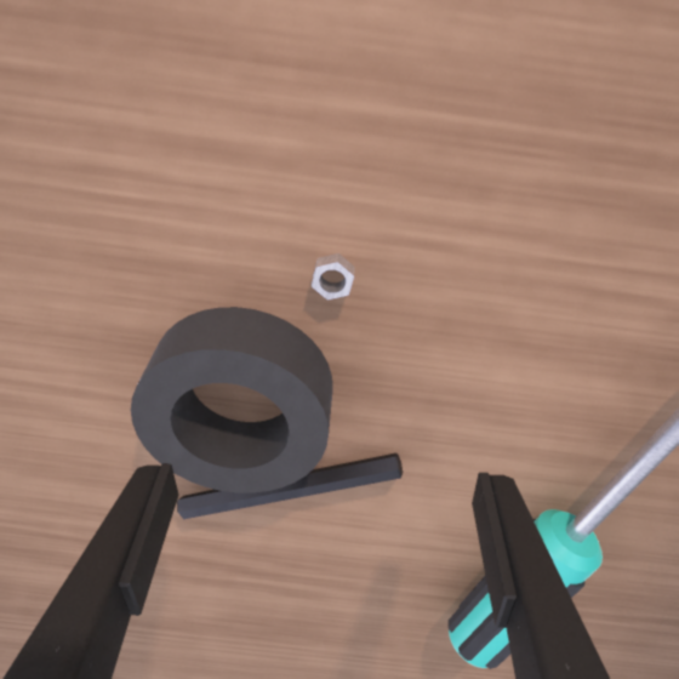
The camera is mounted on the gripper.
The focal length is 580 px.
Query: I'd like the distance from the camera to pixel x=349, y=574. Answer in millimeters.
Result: It's 226mm away.
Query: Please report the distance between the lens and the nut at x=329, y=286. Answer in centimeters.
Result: The camera is 14.7cm from the nut at x=329, y=286.
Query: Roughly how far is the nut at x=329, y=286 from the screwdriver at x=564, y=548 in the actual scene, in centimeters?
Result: approx 11.1cm
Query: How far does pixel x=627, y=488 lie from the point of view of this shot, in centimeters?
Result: Estimated at 16.6cm.
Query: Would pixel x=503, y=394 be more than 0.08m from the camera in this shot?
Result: yep
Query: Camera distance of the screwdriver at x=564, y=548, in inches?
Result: Maybe 7.0in.
